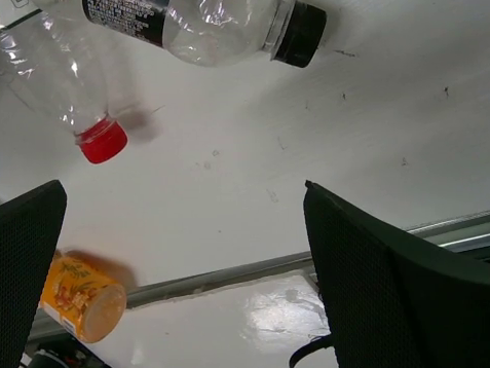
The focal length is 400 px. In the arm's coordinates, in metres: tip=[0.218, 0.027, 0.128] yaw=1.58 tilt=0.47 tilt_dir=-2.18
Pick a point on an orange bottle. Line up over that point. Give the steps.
Orange bottle: pixel (87, 300)
Spot straight below the gripper: (266, 63)
Offset right in the image ≈ -0.136 m
Offset up in the image ≈ -0.248 m
Image right, in the arm's axes = (cos(yaw), sin(yaw)) = (cos(1.58), sin(1.58)) = (-0.009, 1.000)
Image up, in the arm's axes = (-sin(yaw), cos(yaw)) = (-1.000, -0.009)
Move = offset right × image right + offset up × image up = -0.136 × (-0.009, 1.000) + (-0.248) × (-1.000, -0.009) = (0.249, -0.134) m
New position = tip + move = (0.218, 0.027) + (0.249, -0.134) = (0.467, -0.107) m
Length of the move = √(0.249² + (-0.134)²) = 0.283 m
Lined up before the move (within 0.02 m)? 0.283 ≥ 0.02, so no
